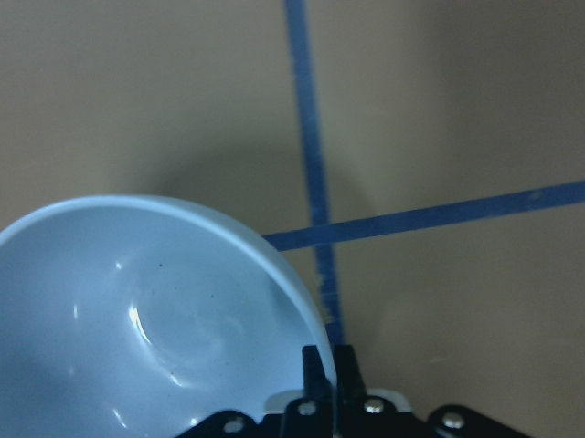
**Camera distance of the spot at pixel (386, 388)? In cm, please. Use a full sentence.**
The spot at pixel (386, 388) lies at roughly 22.5 centimetres from the camera.

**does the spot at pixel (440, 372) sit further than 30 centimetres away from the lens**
Nope.

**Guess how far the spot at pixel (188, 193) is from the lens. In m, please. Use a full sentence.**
The spot at pixel (188, 193) sits 0.221 metres from the camera.

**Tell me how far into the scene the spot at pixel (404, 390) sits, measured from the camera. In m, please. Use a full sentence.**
Along the camera's viewing axis, the spot at pixel (404, 390) is 0.225 metres out.

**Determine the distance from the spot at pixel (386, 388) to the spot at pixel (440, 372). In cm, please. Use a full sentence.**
The 3D distance between the spot at pixel (386, 388) and the spot at pixel (440, 372) comes to 2.9 centimetres.

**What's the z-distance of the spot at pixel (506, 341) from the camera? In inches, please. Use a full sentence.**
In camera coordinates, the spot at pixel (506, 341) has a depth of 8.5 inches.

